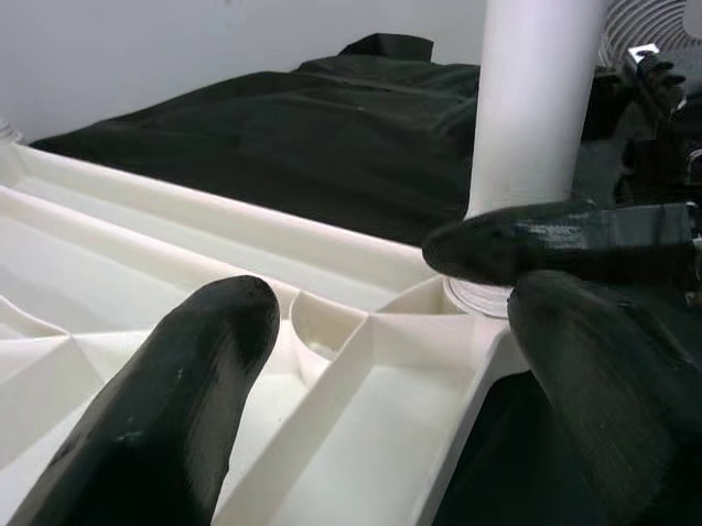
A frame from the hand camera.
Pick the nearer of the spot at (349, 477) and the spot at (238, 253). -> The spot at (349, 477).
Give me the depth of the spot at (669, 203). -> 133 millimetres.
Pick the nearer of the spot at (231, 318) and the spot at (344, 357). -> The spot at (231, 318).
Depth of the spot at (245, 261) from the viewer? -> 251 millimetres.
